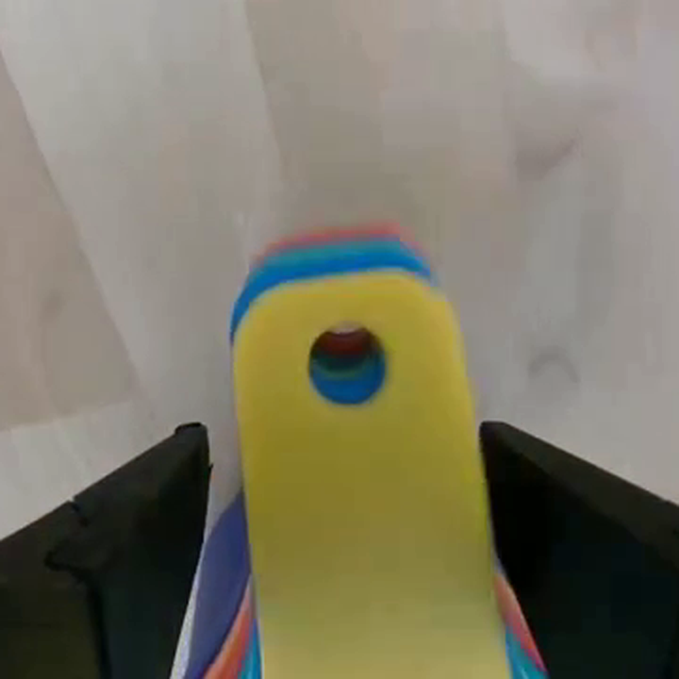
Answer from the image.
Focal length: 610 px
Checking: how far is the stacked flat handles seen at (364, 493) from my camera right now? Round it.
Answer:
About 3 in
